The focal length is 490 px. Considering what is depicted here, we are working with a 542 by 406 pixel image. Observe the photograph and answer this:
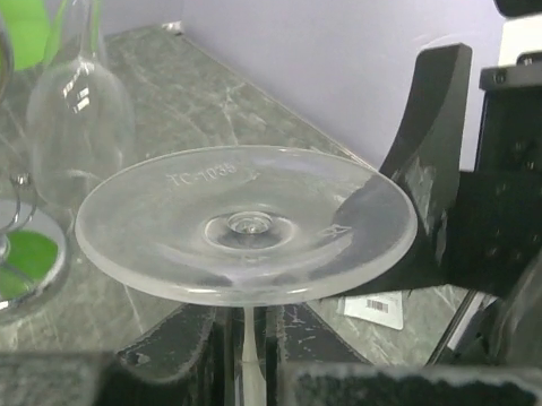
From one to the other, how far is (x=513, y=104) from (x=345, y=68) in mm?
608

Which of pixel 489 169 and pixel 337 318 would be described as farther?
pixel 337 318

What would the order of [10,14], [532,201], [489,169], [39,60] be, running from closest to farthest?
[532,201] < [489,169] < [10,14] < [39,60]

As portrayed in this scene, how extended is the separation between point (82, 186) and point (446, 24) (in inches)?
21.15

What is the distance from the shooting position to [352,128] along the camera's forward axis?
824 millimetres

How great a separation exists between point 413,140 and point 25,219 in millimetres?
444

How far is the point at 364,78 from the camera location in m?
0.770

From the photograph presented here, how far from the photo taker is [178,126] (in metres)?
0.715

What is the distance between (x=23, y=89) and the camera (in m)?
0.679

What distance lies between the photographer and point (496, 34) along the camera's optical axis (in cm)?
62.8

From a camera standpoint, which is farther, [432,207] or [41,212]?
[41,212]

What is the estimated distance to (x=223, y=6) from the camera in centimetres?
87.7

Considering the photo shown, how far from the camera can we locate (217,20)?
900 mm

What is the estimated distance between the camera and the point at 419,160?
183 mm

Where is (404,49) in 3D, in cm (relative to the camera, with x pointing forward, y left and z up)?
(71.1, -19.5, 22.4)

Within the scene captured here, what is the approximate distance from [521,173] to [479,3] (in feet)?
1.753

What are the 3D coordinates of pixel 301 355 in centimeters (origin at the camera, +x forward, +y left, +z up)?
(7.7, -0.5, -2.4)

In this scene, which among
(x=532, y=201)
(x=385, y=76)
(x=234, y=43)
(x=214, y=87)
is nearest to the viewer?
(x=532, y=201)

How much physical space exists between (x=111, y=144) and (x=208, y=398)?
1.039 feet

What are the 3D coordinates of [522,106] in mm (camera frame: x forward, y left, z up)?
(200, -104, 40)

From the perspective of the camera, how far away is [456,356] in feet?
1.769

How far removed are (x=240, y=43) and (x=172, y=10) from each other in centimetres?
15.0

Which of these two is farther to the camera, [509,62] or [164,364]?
[509,62]
